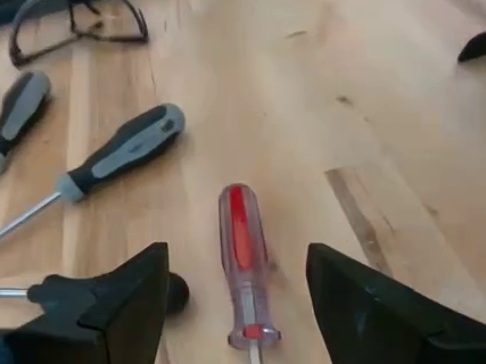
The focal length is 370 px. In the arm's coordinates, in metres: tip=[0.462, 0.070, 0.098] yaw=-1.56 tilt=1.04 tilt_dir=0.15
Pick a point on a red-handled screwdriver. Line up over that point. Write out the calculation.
Red-handled screwdriver: at (238, 262)
Where the gripper would land: (265, 335)
Error right in the picture: about -0.011 m
Error up in the picture: about 0.036 m
Picture right, in the arm's axes = (cos(yaw), sin(yaw)) = (cos(-1.56), sin(-1.56)) = (0.011, -1.000)
Picture up, in the arm's axes = (-sin(yaw), cos(yaw)) = (1.000, 0.011)
Move = error right * picture right + error up * picture up = -0.011 * (0.011, -1.000) + 0.036 * (1.000, 0.011) = (0.036, 0.011) m
Goal = tip + move = (0.462, 0.070) + (0.036, 0.011) = (0.498, 0.081) m
Length of the move = sqrt(0.036^2 + 0.011^2) = 0.038 m
Already lined up (within 0.02 m)? 0.038 >= 0.02, so no
